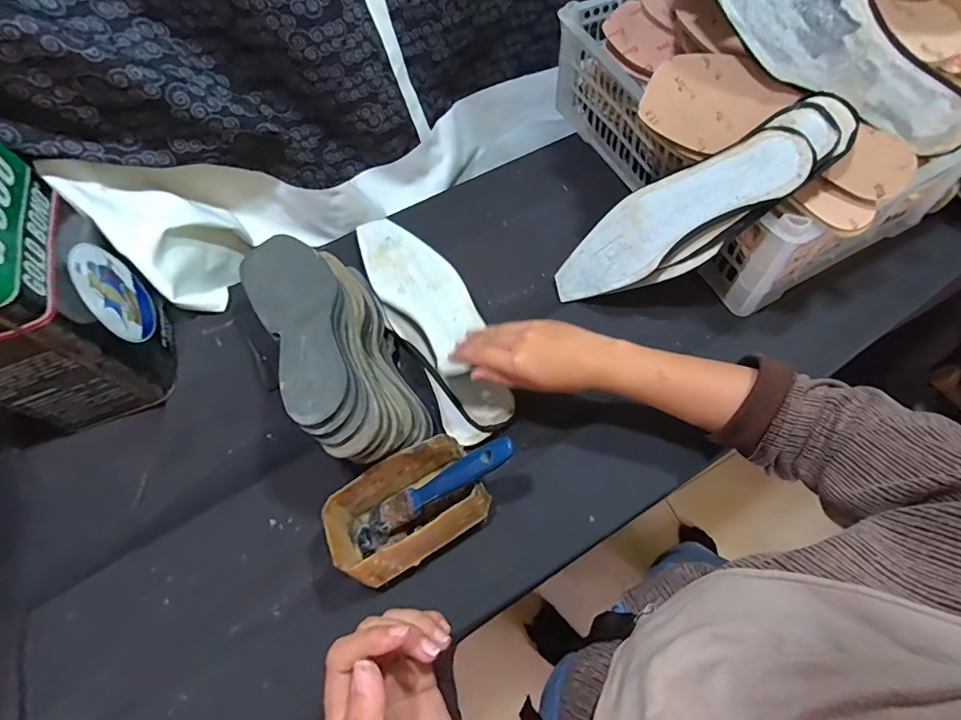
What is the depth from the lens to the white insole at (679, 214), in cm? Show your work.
Edge pixels: (555, 280), (812, 161)
True size parallel to the image plane ~ 29.3 cm
Size in pixels = sqrt((812 - 555)**2 + (280 - 161)**2) = 283 px
Focal length ~ 480 px
Depth = focal length * true size / size in pixels = 480 * 29.3 / 283 = 49.7 cm
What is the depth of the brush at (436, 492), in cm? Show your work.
Edge pixels: (354, 543), (509, 438)
True size parallel to the image plane ~ 16.1 cm
Size in pixels = sqrt((509 - 354)**2 + (543 - 438)**2) = 187 px
Depth = focal length * true size / size in pixels = 480 * 16.1 / 187 = 41.3 cm
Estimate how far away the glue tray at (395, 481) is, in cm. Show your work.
Edge pixels: (339, 570), (482, 483)
True size parallel to the image plane ~ 14.8 cm
Size in pixels = sqrt((482 - 339)**2 + (570 - 483)**2) = 167 px
Depth = focal length * true size / size in pixels = 480 * 14.8 / 167 = 42.5 cm
